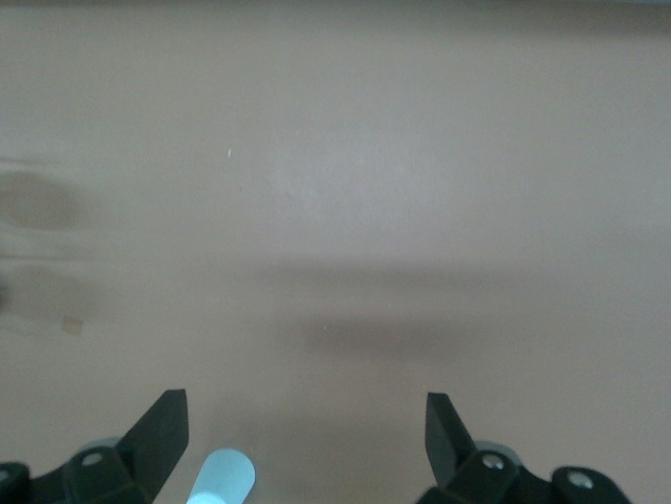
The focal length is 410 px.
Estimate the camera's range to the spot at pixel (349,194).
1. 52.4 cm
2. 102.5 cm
1
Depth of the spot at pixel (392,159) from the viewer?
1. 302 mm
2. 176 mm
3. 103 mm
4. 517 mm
4
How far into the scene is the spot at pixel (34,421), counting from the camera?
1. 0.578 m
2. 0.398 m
1
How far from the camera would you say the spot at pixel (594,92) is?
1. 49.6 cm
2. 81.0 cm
1
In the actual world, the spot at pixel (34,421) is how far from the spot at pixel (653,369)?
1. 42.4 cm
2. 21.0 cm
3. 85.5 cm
3
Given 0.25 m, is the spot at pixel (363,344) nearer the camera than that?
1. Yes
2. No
2
